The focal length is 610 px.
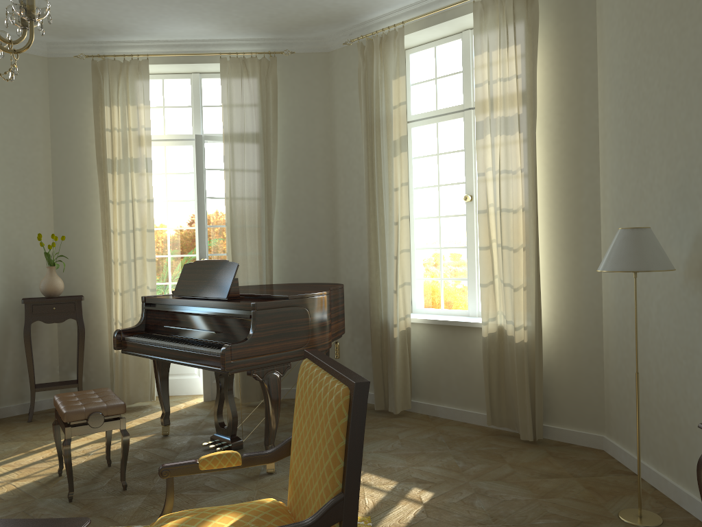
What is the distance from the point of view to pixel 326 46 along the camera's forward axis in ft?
20.0

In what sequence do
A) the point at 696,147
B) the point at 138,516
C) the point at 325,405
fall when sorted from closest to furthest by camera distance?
the point at 325,405 → the point at 696,147 → the point at 138,516

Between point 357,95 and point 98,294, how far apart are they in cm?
325

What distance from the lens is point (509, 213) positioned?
181 inches

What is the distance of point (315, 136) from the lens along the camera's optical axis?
6150mm

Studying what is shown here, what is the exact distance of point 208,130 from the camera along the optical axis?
6.43 m

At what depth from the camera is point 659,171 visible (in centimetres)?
353

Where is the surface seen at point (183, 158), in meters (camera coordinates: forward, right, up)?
(6.43, -1.77, 1.11)

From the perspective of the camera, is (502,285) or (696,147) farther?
(502,285)

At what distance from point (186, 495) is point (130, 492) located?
14.9 inches

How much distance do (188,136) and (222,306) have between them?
2879 millimetres

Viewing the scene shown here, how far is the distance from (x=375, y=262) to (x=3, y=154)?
144 inches

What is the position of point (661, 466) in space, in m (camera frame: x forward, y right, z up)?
(3.61, 1.84, -1.21)

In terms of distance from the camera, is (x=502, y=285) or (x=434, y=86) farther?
(x=434, y=86)

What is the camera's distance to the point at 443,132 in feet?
18.4

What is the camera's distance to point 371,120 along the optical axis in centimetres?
555

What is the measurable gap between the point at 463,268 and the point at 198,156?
112 inches

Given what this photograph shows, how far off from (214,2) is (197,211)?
1.98m

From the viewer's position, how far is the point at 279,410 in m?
4.05

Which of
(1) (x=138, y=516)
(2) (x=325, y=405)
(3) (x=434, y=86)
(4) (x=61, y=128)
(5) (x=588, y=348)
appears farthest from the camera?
(4) (x=61, y=128)

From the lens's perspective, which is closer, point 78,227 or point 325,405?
point 325,405

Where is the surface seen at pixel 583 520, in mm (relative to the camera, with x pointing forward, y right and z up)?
(3244, 1242, -1370)

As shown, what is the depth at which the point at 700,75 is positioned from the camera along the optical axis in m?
3.13
